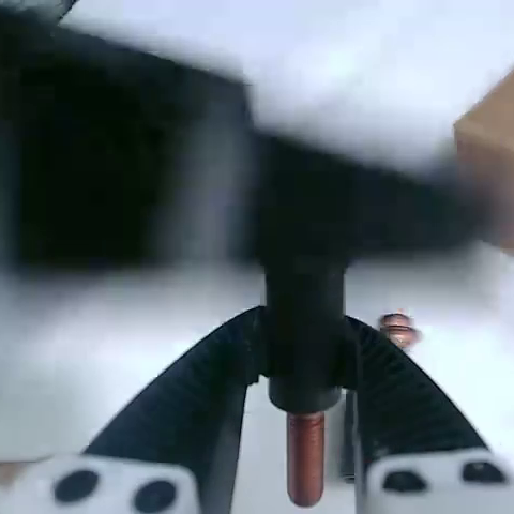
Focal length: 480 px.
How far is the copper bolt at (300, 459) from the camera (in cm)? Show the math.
Physical size ≈ 1.1 cm
Edge pixels: (287, 459), (323, 459)
Apparent size = 323 - 287 = 36 px
Depth = focal length × physical size / apparent size = 480 × 1.1 / 36 = 14.7 cm
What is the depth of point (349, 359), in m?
0.128
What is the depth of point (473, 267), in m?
0.236
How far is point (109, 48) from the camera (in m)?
0.098
